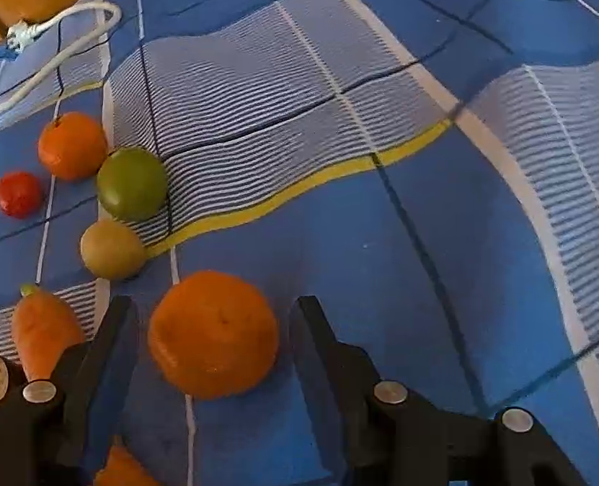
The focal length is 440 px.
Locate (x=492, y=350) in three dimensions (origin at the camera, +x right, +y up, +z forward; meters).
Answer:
(0.056, -0.031, 0.115)

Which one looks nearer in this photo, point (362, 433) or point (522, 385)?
point (362, 433)

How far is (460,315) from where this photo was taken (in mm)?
127

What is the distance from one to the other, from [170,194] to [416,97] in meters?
0.121

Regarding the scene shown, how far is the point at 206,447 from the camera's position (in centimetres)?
13.4

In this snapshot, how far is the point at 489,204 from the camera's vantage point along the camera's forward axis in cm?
14.0

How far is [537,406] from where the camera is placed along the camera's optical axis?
0.107 meters

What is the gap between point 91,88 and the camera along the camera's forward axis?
0.268 m

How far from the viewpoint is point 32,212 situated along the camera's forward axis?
22.0 centimetres

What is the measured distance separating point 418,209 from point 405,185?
0.52 inches

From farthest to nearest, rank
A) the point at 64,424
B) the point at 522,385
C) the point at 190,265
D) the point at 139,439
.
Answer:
1. the point at 190,265
2. the point at 139,439
3. the point at 522,385
4. the point at 64,424

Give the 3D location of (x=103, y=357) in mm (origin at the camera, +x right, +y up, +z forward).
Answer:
(-41, -26, 86)

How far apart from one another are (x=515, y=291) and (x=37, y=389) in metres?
0.126

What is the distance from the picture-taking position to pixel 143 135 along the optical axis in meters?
0.221

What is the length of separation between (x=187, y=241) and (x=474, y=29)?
16.8 cm

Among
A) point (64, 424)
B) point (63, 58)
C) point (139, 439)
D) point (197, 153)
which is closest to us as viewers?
point (64, 424)

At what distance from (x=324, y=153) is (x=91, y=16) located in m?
0.263

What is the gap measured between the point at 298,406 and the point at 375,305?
41 mm

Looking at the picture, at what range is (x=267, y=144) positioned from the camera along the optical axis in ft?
0.651

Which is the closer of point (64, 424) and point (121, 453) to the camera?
point (64, 424)

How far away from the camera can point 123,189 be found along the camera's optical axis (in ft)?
0.587

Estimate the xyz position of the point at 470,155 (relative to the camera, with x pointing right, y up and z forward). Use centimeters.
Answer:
(6.5, 3.1, 15.5)

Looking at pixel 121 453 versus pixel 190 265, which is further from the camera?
pixel 190 265
